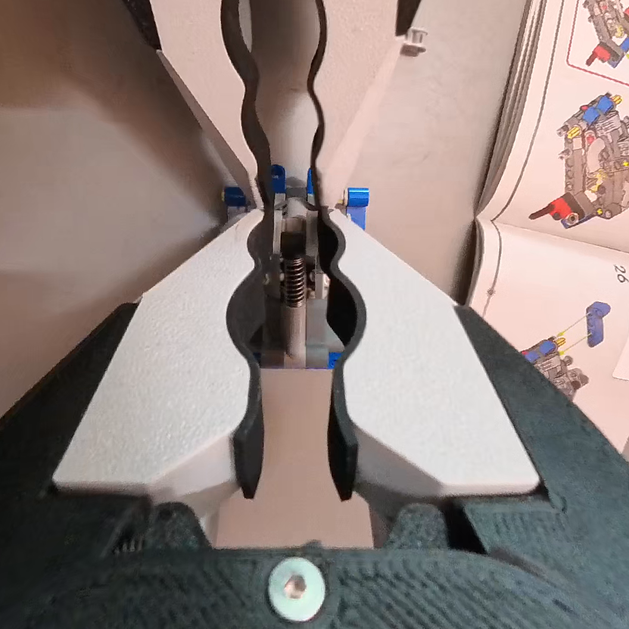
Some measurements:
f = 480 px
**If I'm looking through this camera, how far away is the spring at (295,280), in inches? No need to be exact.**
6 inches

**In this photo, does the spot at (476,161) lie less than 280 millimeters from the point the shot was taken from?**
yes

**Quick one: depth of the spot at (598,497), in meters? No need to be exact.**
0.07 meters

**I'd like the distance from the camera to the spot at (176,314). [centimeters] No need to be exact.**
9 centimeters

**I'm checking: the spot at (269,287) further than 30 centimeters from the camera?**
no

